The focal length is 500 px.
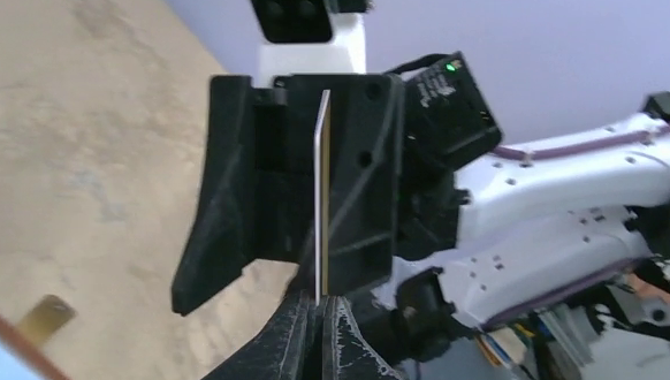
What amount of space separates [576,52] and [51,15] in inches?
24.89

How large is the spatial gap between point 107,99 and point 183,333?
0.831 ft

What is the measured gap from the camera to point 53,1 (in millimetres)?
526

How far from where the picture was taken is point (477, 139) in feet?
1.01

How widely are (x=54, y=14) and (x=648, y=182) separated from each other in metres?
0.57

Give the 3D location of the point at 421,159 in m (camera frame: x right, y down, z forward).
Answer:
(0.056, -0.019, 0.318)

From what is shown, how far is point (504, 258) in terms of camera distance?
1.635ft

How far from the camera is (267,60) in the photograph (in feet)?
0.89

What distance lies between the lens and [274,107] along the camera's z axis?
0.26 metres

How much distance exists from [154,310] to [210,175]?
0.24 metres

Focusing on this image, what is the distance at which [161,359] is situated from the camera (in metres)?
0.40

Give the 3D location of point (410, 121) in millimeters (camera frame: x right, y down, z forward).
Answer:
(47, -42, 309)

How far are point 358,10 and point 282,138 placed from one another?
76mm

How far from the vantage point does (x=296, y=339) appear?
0.10 meters

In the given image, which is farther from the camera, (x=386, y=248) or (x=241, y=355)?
(x=386, y=248)

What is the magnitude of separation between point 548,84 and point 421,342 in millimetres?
412

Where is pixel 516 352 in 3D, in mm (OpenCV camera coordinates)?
(356, 319, 939)

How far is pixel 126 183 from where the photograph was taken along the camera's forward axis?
1.541 ft

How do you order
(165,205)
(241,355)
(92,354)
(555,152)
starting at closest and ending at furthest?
(241,355), (92,354), (555,152), (165,205)

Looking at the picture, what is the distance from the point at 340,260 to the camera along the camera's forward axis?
225 mm

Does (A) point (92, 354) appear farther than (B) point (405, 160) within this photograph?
Yes

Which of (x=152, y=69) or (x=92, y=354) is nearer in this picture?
(x=92, y=354)

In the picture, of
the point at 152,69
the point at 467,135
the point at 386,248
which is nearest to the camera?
the point at 386,248
